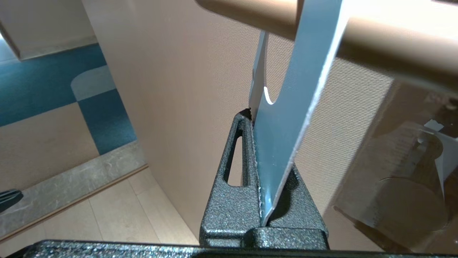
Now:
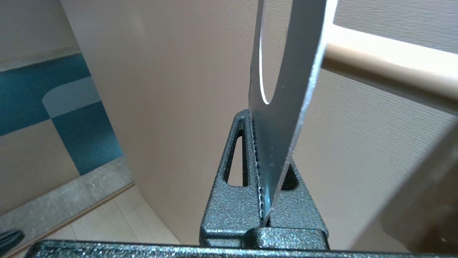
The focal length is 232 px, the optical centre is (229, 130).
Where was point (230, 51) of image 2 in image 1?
[201, 24]
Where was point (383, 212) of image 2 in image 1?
[336, 190]
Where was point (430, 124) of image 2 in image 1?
[365, 89]
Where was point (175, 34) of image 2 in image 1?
[159, 10]
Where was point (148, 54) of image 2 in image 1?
[142, 33]
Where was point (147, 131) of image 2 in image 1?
[151, 112]
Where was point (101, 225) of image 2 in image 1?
[115, 202]
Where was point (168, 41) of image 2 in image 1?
[155, 18]
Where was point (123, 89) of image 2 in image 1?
[130, 71]
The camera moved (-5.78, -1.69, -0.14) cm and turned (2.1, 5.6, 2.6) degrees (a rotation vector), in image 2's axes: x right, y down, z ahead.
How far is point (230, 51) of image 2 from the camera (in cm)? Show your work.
Same point in image 1: (201, 24)
Lens distortion: small
Without the rotation = (201, 24) rotated by (-2.1, -5.6, -2.6) degrees = (174, 34)
Disparity in x = 174 - 230 = -56 px
Pixels from centre = 174 - 229 = -55 px
Depth = (focal length * move right - pixels from centre * move ahead) / disparity = (232 * (-5.78) - (-55) * (-0.14)) / (-56) = (-1340.96 - 7.7) / (-56) = -1348.66 / (-56) = 24.1 cm
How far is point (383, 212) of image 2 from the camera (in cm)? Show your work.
Same point in image 1: (336, 190)
Lens distortion: small
Without the rotation = (336, 190) rotated by (-2.1, -5.6, -2.6) degrees = (313, 192)
Disparity in x = 313 - 383 = -70 px
Pixels from centre = 313 - 229 = 84 px
Depth = (focal length * move right - pixels from centre * move ahead) / disparity = (232 * (-5.78) - 84 * (-0.14)) / (-70) = (-1340.96 - (-11.76)) / (-70) = -1329.2 / (-70) = 19.0 cm
